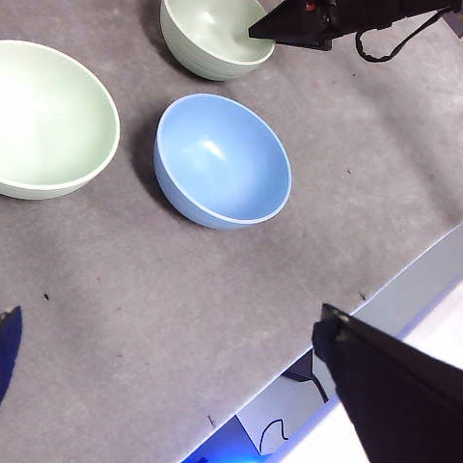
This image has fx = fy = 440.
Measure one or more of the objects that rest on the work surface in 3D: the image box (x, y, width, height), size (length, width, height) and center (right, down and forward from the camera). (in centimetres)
blue bowl: [154, 94, 137, 136], [13.7, 13.3, 5.6], [-1.7, -5.8, 42.1] cm

